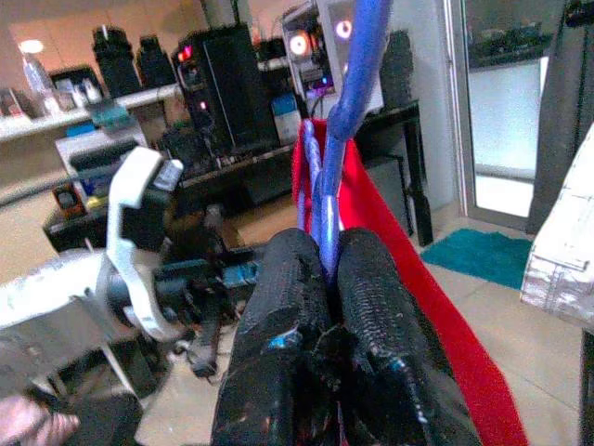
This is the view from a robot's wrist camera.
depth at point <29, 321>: 22.6 cm
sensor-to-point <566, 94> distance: 105.0 cm
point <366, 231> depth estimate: 8.5 cm
